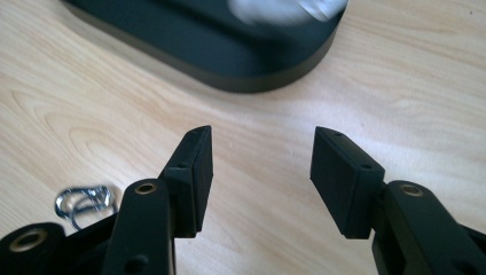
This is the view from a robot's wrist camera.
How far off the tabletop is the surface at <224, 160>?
approximately 0.0 cm

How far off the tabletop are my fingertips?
approximately 7.6 cm

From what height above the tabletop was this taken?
approximately 18.7 cm

